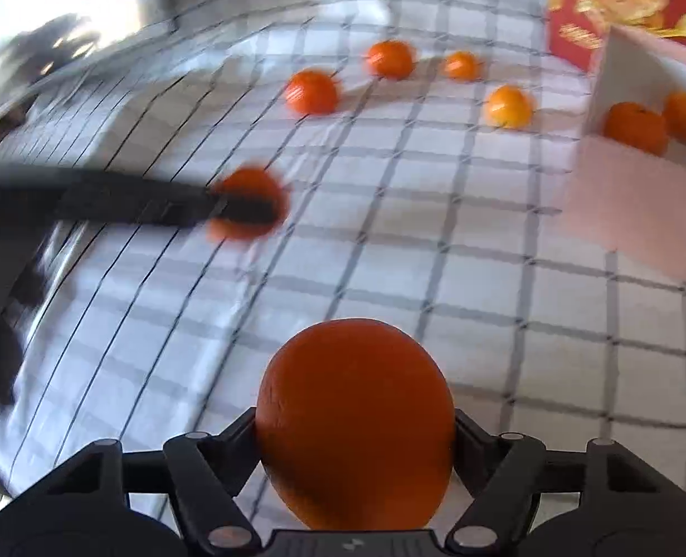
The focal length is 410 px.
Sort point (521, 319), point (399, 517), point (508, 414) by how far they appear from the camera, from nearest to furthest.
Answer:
1. point (399, 517)
2. point (508, 414)
3. point (521, 319)

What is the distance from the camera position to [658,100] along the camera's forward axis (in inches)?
9.67

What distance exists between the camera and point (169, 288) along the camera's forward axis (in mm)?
253

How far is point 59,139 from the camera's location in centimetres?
40.1

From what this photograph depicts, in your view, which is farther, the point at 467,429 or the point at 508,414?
the point at 508,414

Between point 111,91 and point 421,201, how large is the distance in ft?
1.685

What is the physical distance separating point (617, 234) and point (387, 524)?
184 millimetres

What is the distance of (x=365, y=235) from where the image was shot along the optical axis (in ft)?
0.784

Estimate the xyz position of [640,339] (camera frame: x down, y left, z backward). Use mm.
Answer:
(26, -144, -162)

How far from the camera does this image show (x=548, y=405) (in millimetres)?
158

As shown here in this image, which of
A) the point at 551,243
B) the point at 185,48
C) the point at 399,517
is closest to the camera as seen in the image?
the point at 399,517

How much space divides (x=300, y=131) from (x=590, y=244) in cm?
23.4

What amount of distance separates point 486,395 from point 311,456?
0.346 ft

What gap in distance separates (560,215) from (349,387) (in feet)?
0.605

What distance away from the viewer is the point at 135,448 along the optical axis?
7.46 inches

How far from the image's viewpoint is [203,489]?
66 mm

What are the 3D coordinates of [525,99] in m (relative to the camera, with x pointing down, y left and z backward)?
(-0.127, -0.125, -0.250)

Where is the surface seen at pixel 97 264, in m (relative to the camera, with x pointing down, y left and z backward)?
(-0.015, 0.197, -0.292)

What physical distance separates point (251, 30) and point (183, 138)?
0.162m

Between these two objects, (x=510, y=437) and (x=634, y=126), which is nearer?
(x=510, y=437)

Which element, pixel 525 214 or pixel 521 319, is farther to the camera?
pixel 525 214

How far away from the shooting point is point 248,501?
0.160 meters

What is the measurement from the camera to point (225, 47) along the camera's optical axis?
0.422 metres
